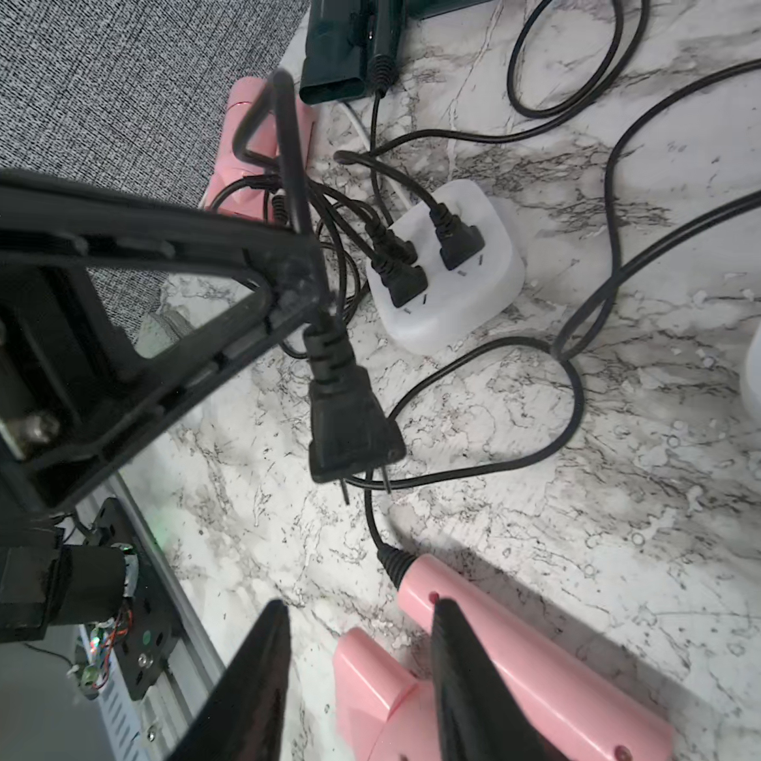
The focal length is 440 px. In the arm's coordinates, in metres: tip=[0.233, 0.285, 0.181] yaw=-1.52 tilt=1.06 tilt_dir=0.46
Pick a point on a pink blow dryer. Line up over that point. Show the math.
Pink blow dryer: pixel (542, 681)
Spot straight below the gripper: (560, 623)
Gap right in the image ≈ -0.003 m
Gap up in the image ≈ -0.021 m
Image right, in the arm's axes = (cos(yaw), sin(yaw)) = (cos(-1.52), sin(-1.52)) = (0.051, -0.999)
Image up, in the arm's axes = (-sin(yaw), cos(yaw)) = (0.999, 0.051)
Move = gap right × image right + gap up × image up = -0.003 × (0.051, -0.999) + (-0.021) × (0.999, 0.051) = (-0.021, 0.002) m
Target = tip + move = (0.233, 0.285) + (-0.021, 0.002) = (0.212, 0.287) m
Distance to move = √((-0.021)² + 0.002²) = 0.021 m
Lined up already (within 0.02 m)? 0.021 ≥ 0.02, so no
